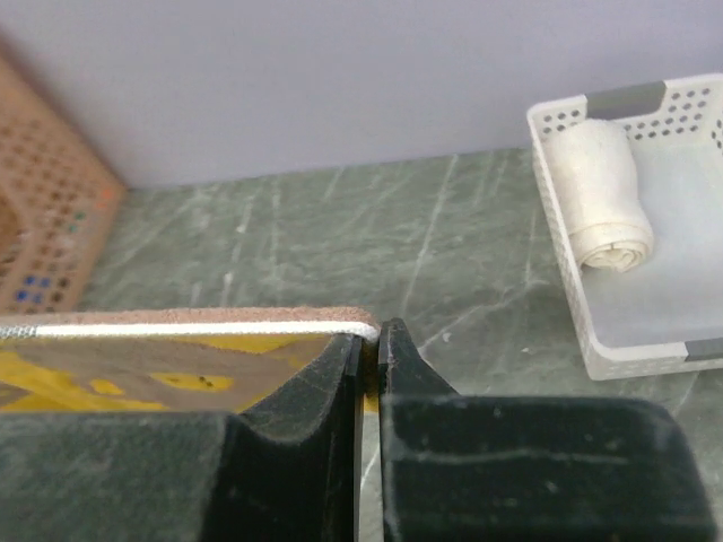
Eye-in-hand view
farther object (the surface at column 495, row 67 | the surface at column 246, row 263): surface at column 246, row 263
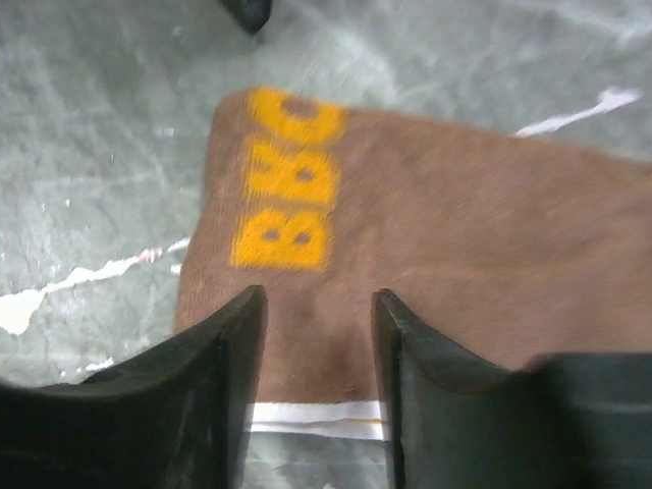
farther object (the surface at column 350, row 74 | the surface at column 230, row 228): surface at column 350, row 74
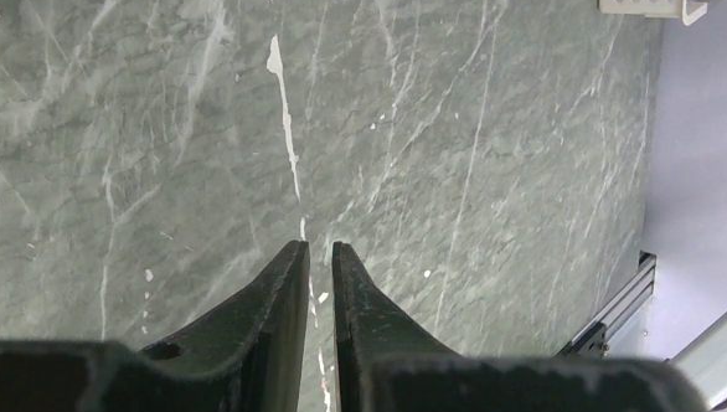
farther object (the surface at column 180, row 160 | the surface at column 351, row 158): surface at column 351, row 158
